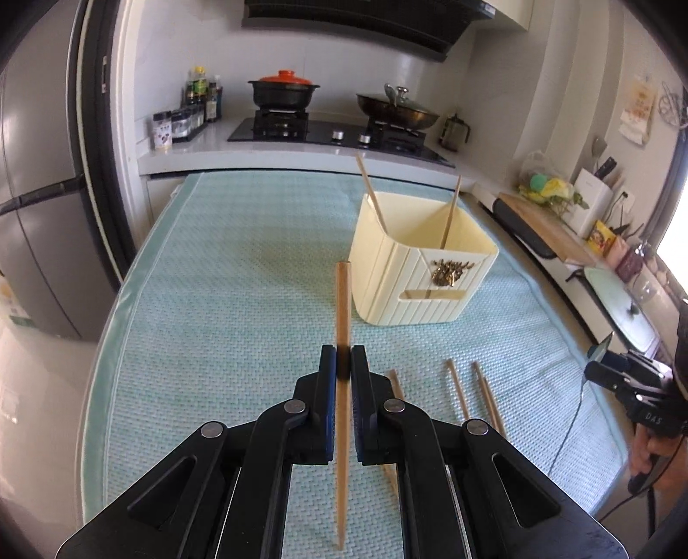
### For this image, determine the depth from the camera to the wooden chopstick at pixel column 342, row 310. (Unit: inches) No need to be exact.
5 inches

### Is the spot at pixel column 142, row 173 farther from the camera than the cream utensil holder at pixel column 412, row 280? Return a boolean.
True

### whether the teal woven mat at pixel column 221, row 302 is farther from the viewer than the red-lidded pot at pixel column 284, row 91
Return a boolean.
False

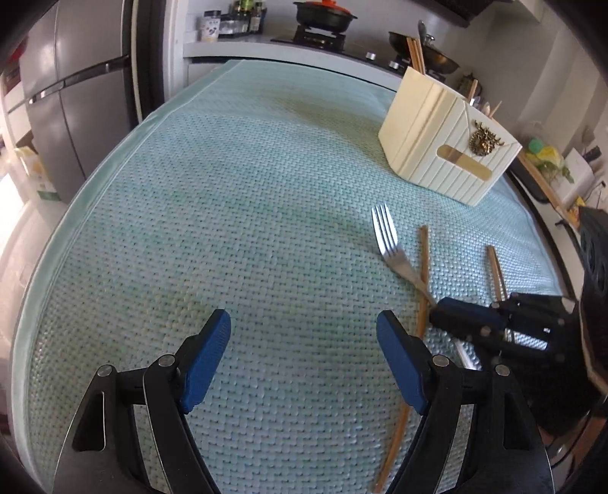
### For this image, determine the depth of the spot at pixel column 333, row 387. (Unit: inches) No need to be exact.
5 inches

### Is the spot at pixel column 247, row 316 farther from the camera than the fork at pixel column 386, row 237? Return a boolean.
False

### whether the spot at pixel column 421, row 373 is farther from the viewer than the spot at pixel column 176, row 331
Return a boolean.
False

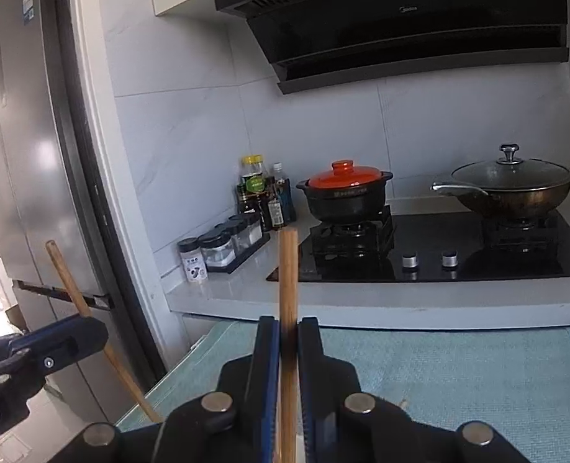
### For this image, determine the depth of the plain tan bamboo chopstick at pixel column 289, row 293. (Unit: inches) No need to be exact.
5 inches

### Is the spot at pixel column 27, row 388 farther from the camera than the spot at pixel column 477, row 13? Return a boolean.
False

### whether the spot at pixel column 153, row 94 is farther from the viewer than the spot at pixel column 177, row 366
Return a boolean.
True

